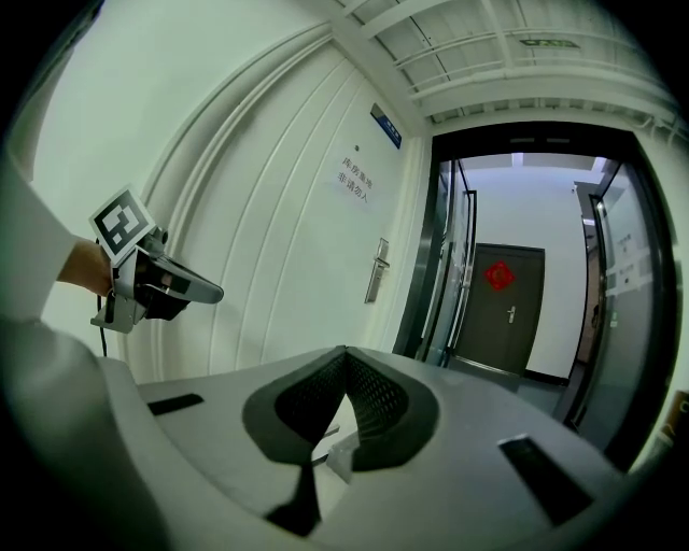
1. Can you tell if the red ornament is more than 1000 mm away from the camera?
Yes.
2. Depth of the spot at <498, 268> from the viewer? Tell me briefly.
Around 2525 mm.
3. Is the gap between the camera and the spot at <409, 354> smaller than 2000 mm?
Yes.
